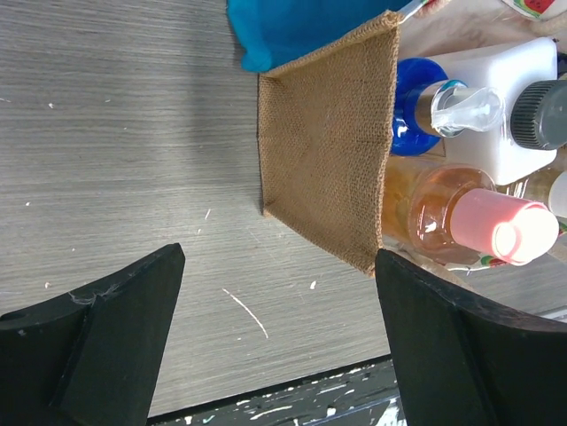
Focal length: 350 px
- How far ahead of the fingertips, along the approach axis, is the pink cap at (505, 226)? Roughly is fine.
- 1 centimetre
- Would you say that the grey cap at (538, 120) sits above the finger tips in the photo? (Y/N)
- Y
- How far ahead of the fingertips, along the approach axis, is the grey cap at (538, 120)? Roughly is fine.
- 6 centimetres
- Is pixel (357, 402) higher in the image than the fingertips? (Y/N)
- N
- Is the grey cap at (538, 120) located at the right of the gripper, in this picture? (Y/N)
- Y
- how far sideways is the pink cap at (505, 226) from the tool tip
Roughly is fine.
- 10 centimetres to the right
